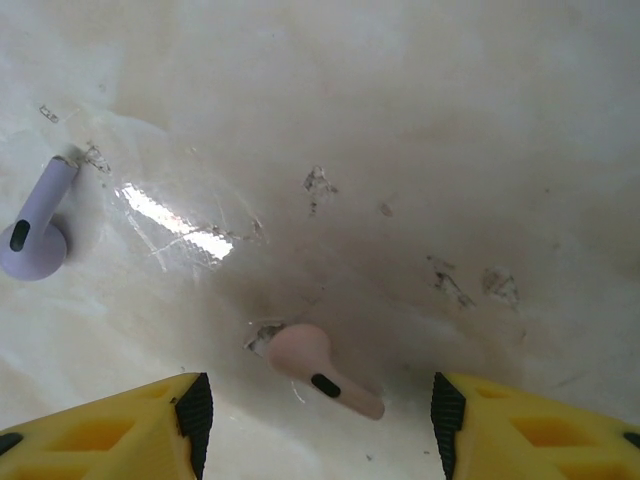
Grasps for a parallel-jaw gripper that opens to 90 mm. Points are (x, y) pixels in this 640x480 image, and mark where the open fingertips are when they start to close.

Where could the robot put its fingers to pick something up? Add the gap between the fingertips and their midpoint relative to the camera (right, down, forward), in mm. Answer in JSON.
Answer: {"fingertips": [[297, 402], [349, 304]], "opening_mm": 31, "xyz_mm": [0, 27, 96]}

